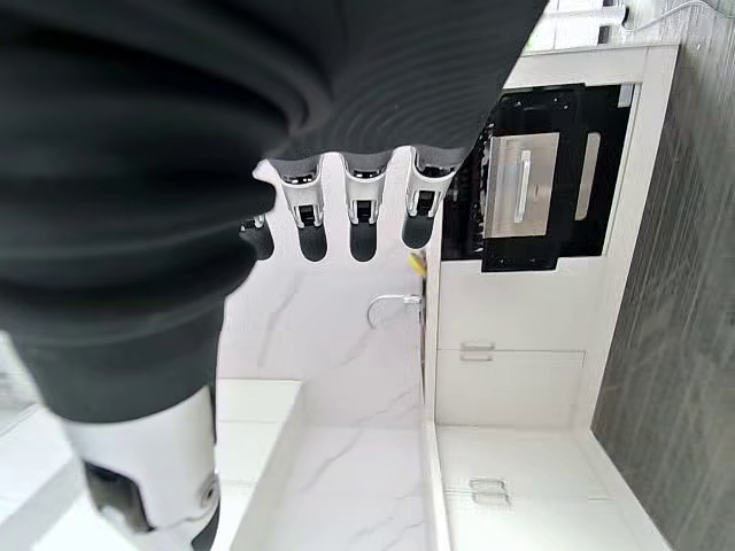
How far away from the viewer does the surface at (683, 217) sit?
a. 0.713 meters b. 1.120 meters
b. 1.120 meters
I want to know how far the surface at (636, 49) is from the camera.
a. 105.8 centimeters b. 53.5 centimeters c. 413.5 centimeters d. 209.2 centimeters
a. 105.8 centimeters
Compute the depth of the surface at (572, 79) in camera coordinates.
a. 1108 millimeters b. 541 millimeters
a. 1108 millimeters
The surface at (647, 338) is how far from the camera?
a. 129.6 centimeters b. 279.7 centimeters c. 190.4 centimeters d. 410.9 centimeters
a. 129.6 centimeters
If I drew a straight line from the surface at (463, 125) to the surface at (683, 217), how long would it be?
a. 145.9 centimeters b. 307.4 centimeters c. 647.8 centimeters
a. 145.9 centimeters
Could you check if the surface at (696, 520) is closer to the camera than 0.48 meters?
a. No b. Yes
a. No
